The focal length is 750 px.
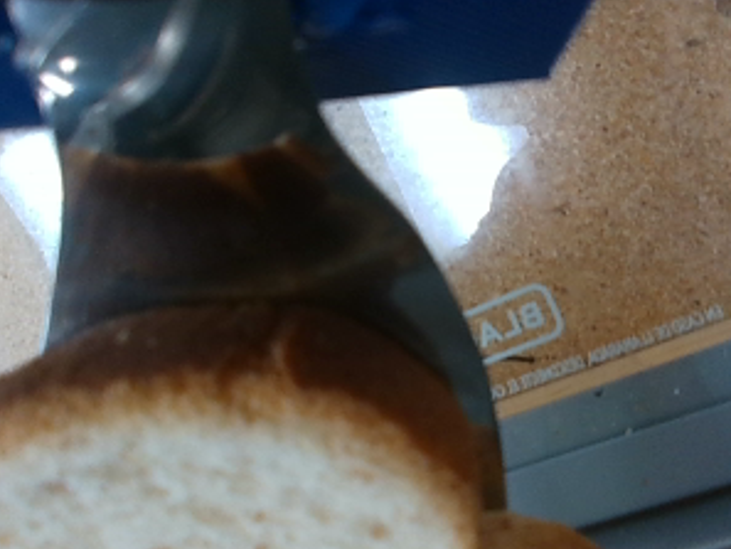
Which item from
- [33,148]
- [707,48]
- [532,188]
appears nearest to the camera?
[707,48]

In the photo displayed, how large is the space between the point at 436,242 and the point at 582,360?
0.253ft

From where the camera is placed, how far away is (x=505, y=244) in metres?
0.204

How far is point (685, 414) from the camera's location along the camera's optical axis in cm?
13.1

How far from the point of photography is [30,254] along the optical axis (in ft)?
0.841

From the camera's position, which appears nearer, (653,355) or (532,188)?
(653,355)

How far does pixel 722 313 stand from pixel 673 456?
0.026m

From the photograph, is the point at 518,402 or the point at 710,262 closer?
the point at 518,402

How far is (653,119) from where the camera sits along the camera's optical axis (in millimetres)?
185

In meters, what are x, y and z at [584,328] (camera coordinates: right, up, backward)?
(0.059, -0.015, -0.204)

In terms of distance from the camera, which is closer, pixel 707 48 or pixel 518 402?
pixel 518 402

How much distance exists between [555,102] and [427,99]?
0.110 feet

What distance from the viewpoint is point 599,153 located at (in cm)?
19.1

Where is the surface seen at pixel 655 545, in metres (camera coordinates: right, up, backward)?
(0.049, -0.046, -0.128)

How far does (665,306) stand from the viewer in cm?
19.5

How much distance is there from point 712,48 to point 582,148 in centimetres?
3.7

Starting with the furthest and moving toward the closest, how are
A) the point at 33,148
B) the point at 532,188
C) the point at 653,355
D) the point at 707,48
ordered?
the point at 33,148 > the point at 532,188 > the point at 707,48 > the point at 653,355

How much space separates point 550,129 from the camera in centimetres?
19.4

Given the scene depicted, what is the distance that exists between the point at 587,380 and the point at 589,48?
0.294 feet

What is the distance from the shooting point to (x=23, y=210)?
0.830 ft

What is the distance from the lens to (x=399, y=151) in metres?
0.207

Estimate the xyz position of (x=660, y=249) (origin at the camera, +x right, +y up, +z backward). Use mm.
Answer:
(76, 6, -192)

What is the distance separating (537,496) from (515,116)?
9.9 cm
